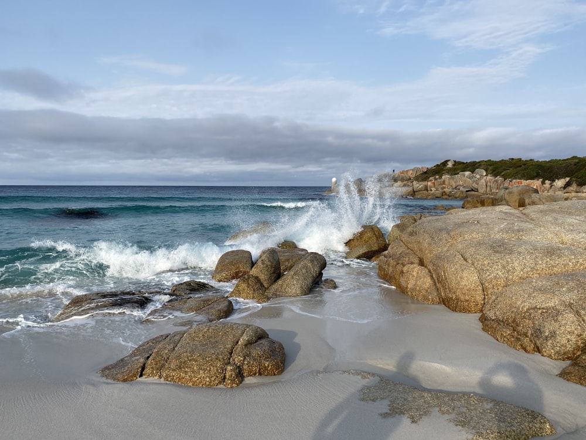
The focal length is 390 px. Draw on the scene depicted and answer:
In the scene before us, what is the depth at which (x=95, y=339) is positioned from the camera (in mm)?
6445

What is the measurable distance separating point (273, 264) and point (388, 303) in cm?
304

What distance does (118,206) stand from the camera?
33.7 m

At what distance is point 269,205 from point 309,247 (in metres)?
27.4

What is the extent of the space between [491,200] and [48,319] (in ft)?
99.2

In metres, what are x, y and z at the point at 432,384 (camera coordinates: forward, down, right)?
(4.61, 1.96, 1.67)

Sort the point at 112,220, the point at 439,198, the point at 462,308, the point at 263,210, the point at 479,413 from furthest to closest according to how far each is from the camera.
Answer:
the point at 439,198, the point at 263,210, the point at 112,220, the point at 462,308, the point at 479,413

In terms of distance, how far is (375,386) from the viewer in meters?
4.41

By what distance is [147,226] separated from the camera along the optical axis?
22.1 meters

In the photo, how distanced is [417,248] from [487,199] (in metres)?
25.0

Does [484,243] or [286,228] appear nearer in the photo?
[484,243]

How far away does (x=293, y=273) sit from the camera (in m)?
9.39

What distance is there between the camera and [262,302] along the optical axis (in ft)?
28.2

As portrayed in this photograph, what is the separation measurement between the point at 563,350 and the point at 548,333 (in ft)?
0.82

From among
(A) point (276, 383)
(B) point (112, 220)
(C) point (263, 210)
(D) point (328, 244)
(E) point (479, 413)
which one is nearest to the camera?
(E) point (479, 413)

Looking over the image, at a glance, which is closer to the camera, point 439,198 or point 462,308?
point 462,308

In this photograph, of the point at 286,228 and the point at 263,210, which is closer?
the point at 286,228

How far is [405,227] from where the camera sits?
38.3 feet

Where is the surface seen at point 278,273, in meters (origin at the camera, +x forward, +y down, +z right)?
(9.85, 1.37, -0.38)

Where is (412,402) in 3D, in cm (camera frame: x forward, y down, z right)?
(395, 186, 122)

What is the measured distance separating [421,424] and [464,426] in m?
0.37

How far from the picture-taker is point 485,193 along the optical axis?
53.6m

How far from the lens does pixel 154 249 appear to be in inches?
585
